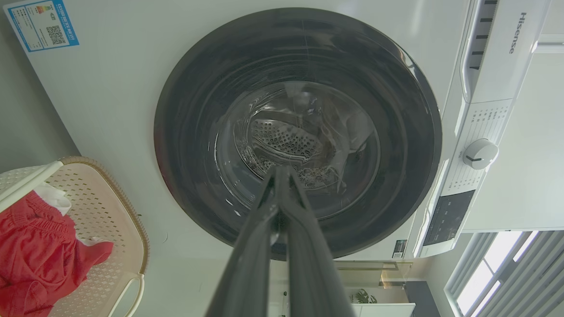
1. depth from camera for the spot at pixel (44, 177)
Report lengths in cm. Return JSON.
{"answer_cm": 27.3}
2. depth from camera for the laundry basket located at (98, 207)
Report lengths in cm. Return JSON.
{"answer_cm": 44.3}
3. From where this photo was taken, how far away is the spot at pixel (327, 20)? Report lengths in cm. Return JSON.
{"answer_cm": 33.1}
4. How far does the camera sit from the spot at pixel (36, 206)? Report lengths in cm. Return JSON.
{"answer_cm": 35.8}
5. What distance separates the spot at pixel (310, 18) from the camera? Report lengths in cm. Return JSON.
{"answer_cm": 33.2}
